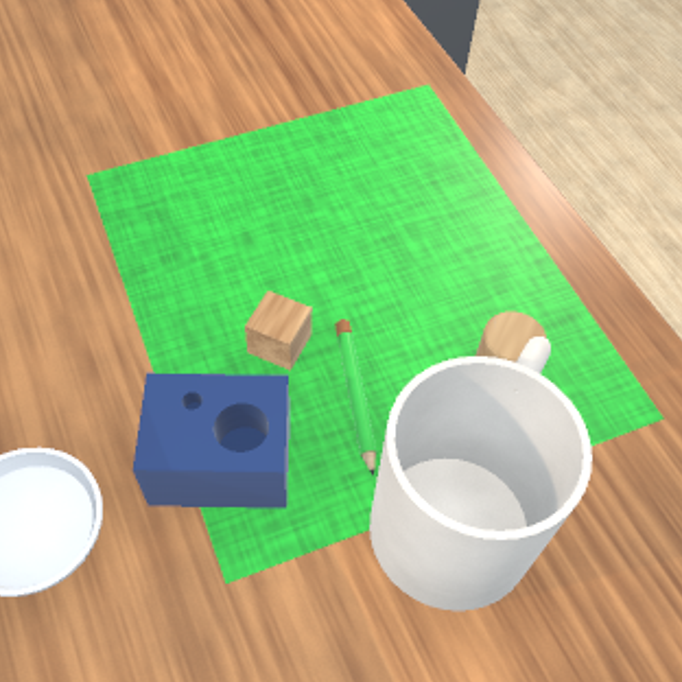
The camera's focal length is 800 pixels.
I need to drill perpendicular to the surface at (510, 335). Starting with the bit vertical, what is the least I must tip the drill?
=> about 0°
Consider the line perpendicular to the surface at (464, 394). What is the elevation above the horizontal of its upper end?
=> about 0°
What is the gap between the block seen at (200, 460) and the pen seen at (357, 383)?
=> about 0.029 metres
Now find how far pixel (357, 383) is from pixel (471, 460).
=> about 0.064 metres
